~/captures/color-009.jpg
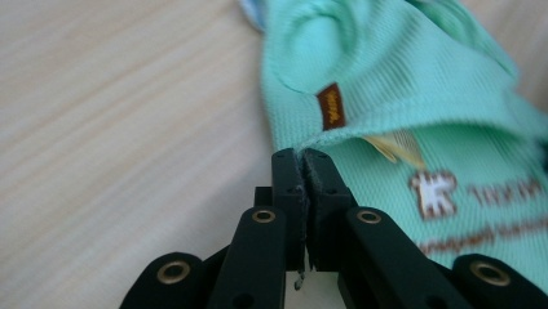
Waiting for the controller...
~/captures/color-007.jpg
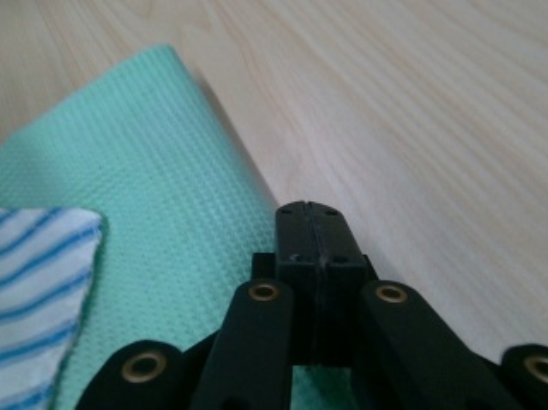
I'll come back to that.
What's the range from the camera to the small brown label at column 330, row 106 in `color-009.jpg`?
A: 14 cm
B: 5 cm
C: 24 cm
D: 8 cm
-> A: 14 cm
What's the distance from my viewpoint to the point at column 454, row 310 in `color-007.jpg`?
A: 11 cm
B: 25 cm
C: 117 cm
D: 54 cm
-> A: 11 cm
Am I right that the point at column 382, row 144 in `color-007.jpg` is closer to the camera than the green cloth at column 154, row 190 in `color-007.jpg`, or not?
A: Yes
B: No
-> B: No
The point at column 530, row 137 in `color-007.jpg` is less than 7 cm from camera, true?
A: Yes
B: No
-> B: No
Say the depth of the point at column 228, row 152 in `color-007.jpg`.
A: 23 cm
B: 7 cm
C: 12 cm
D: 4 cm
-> C: 12 cm
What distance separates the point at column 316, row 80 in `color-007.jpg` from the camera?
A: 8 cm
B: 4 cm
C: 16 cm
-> C: 16 cm
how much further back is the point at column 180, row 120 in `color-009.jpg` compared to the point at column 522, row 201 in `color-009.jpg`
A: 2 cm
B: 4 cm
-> B: 4 cm
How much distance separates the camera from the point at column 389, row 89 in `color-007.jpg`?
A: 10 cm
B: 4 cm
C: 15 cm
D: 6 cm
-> C: 15 cm
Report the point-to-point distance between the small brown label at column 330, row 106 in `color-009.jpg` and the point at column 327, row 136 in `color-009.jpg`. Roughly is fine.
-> 3 cm.
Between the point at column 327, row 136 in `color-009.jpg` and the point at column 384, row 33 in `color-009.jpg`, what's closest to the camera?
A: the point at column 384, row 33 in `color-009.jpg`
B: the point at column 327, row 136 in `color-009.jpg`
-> B: the point at column 327, row 136 in `color-009.jpg`
